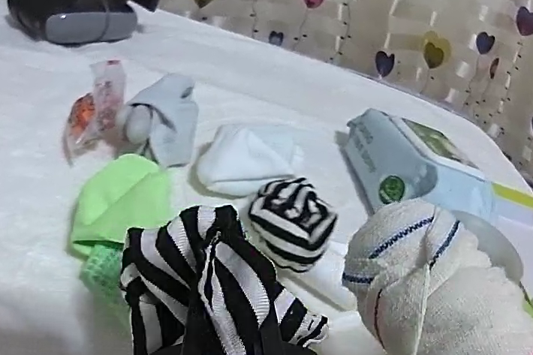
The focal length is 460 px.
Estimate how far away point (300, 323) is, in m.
0.118
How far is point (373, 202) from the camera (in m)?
0.356
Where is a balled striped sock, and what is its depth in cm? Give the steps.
Position in the image: (293, 221)
Endpoints: (259, 188), (322, 256)
Size in the image = √((322 − 259)² + (256 − 188)²) = 93 px
Physical size ≈ 5.3 cm
Depth = focal length × physical size / size in the image = 460 × 5.3 / 93 = 26.2 cm
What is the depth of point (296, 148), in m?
0.340
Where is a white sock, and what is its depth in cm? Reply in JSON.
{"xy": [248, 160], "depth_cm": 30.3}
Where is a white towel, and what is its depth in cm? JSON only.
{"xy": [433, 299], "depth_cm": 12.0}
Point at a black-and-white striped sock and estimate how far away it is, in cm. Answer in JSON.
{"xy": [204, 280], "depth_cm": 11.2}
